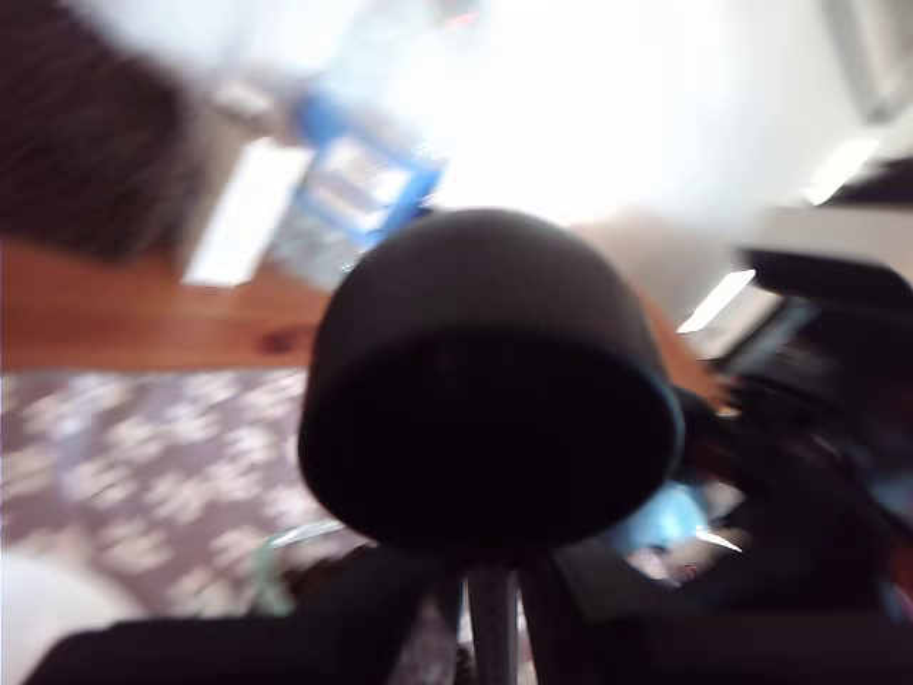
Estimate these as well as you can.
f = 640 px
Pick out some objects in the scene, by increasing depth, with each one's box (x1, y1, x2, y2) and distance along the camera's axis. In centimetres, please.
- clear glass container: [254, 518, 371, 616]; 43.6 cm
- dark brown furry object: [0, 0, 191, 260]; 48.7 cm
- white box: [178, 111, 315, 287]; 55.2 cm
- blue plastic object: [295, 91, 444, 248]; 63.8 cm

